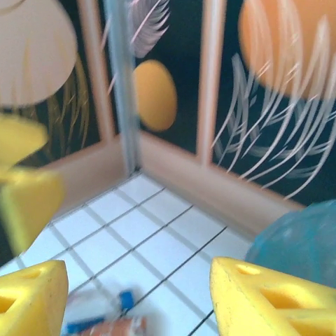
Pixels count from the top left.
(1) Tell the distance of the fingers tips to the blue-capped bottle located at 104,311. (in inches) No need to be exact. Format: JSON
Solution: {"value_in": 17}
